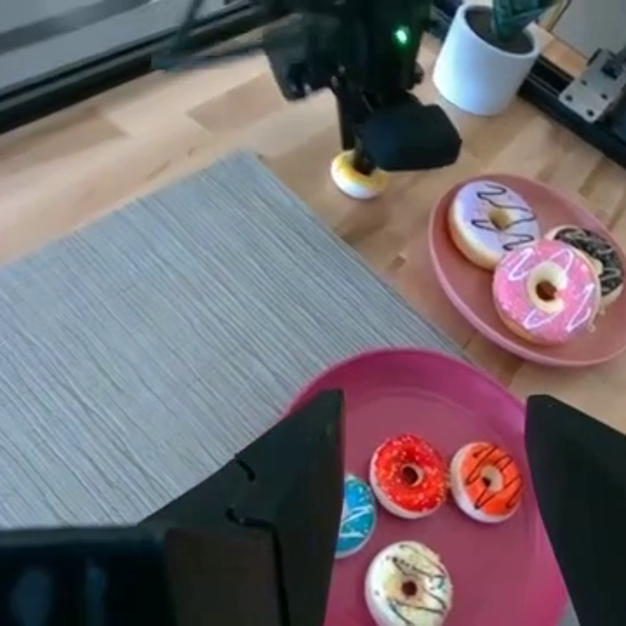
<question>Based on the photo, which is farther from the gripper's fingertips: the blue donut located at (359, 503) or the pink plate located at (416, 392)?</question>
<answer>The pink plate.</answer>
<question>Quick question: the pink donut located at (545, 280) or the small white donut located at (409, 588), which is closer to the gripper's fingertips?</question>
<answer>The small white donut.</answer>
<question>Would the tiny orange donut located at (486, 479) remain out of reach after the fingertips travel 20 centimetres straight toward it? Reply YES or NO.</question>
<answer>YES.</answer>
